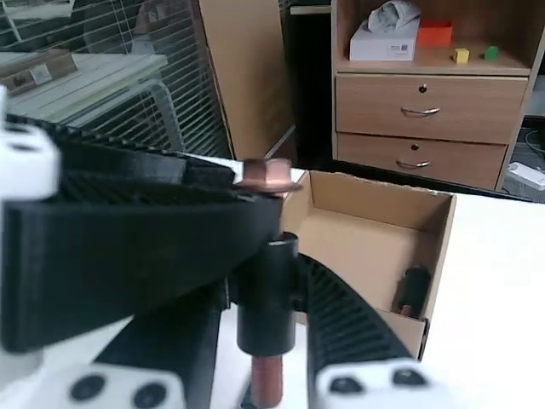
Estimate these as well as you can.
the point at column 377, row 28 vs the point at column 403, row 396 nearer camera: the point at column 403, row 396
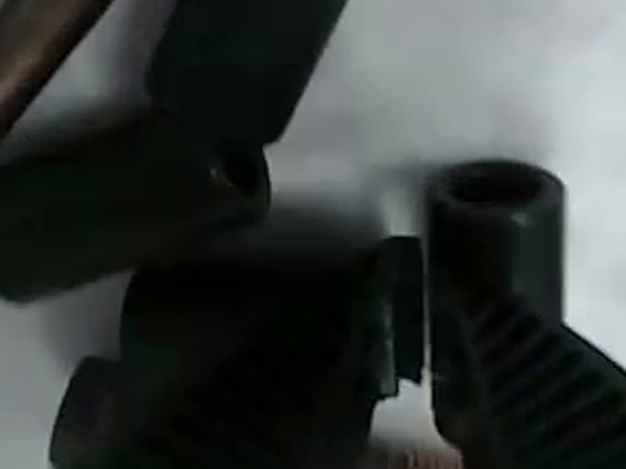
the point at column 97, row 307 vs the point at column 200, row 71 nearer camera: the point at column 200, row 71
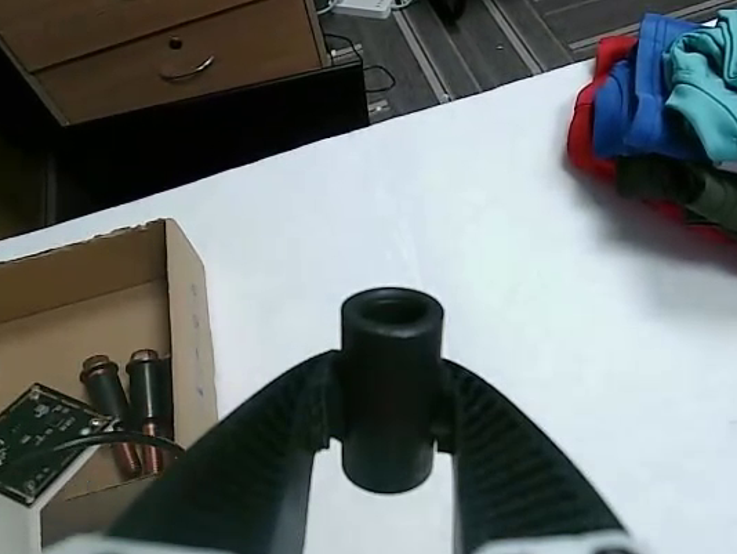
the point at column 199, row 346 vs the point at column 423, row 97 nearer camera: the point at column 199, row 346
